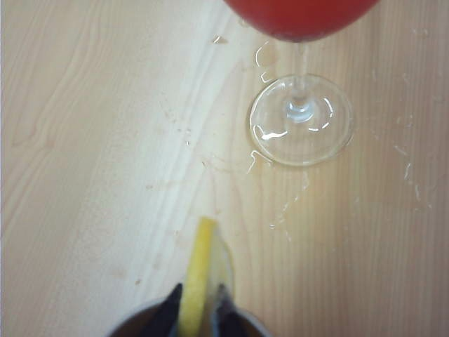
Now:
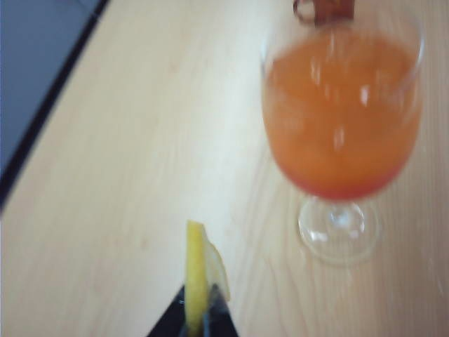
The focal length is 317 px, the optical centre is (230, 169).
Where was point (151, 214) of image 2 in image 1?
[62, 108]
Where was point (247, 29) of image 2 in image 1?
out of view
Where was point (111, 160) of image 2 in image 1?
[15, 41]
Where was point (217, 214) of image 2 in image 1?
[148, 108]
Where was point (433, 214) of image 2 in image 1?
[417, 106]
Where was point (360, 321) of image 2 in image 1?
[315, 233]
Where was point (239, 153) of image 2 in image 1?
[181, 32]
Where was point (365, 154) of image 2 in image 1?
out of view
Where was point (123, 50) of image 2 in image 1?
out of view
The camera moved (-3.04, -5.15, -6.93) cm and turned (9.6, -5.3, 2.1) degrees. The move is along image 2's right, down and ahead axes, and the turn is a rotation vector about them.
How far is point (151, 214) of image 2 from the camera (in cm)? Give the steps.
Same point in image 1: (62, 108)
Lens distortion: small
With the camera's turn undone = (62, 108) rotated by (-9.6, 5.3, -2.1) degrees = (99, 169)
Parallax in x = 99 - 151 = -52 px
Pixels from centre = 99 - 230 = -131 px
Depth = (focal length · move right - pixels from centre · move ahead) / parallax = (317 · (-3.04) - (-131) · (-6.93)) / (-52) = (-963.68 - 907.83) / (-52) = -1871.51 / (-52) = 36.0 cm
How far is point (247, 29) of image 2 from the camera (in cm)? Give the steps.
Same point in image 1: out of view, so can't triangulate
Depth ≈ 46.8 cm
